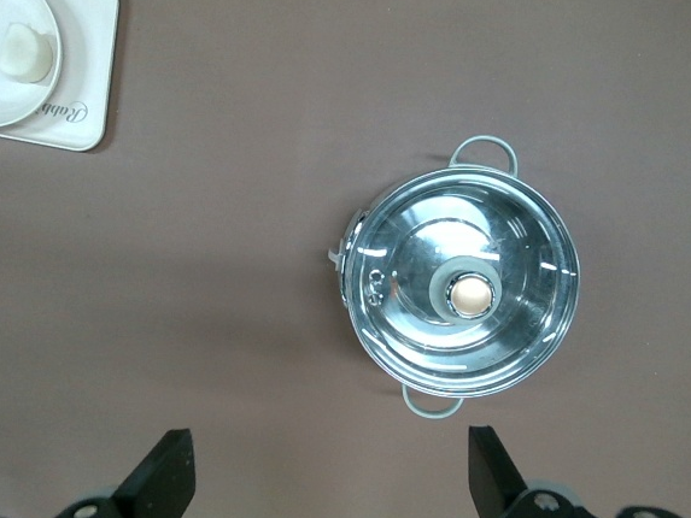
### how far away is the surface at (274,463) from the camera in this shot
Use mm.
Roughly 650mm from the viewpoint.

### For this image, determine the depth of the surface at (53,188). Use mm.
Somewhere near 629mm.

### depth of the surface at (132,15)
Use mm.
599mm.

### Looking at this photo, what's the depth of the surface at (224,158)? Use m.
Depth: 0.612m.

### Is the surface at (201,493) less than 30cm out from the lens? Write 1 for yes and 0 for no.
0

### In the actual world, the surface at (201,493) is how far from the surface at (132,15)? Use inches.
Roughly 25.5in.

